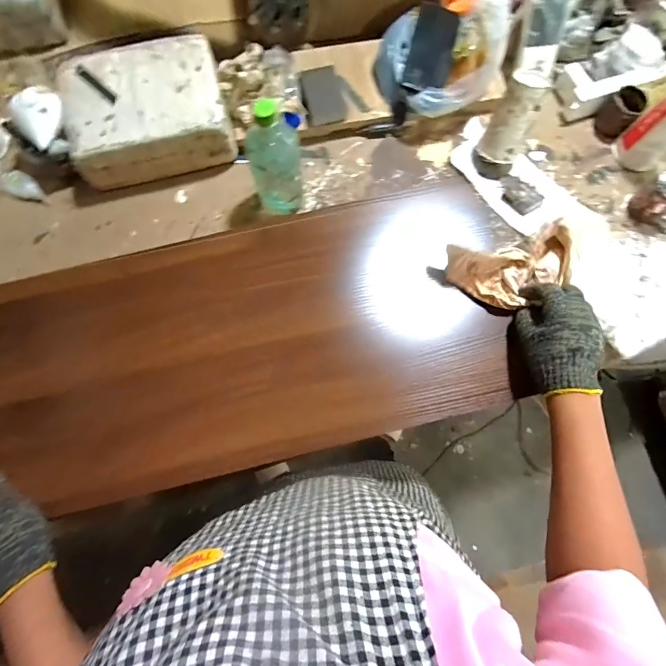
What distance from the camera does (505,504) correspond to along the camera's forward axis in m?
1.325

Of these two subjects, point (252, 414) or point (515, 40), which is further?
point (515, 40)

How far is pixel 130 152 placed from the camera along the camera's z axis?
1.991ft

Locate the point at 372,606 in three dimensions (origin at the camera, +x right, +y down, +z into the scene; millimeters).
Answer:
(23, 161, 217)

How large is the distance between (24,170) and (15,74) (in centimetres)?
15.1

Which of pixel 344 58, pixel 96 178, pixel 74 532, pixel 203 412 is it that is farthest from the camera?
pixel 344 58

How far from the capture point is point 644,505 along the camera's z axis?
4.915 ft

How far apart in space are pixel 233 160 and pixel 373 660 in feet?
2.382

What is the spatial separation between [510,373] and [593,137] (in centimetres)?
58.1

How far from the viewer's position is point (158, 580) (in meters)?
0.272

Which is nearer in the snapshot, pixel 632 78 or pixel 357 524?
pixel 357 524

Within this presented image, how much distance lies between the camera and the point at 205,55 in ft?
2.022

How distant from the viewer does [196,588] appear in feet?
0.838

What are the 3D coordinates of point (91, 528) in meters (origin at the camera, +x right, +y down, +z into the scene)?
(-0.385, 0.312, 0.585)

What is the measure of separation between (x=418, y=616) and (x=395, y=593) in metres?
0.018

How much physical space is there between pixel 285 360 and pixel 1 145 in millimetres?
667

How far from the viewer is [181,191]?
0.680 meters

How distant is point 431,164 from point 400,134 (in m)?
0.086

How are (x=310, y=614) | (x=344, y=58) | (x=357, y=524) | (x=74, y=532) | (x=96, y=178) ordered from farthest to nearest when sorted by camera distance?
(x=344, y=58), (x=96, y=178), (x=74, y=532), (x=357, y=524), (x=310, y=614)

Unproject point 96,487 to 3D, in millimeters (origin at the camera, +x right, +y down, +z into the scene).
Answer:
(-299, 196, 466)

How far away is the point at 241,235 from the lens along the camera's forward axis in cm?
53.1

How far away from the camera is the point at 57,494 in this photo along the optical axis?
456 millimetres

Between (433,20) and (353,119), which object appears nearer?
(353,119)
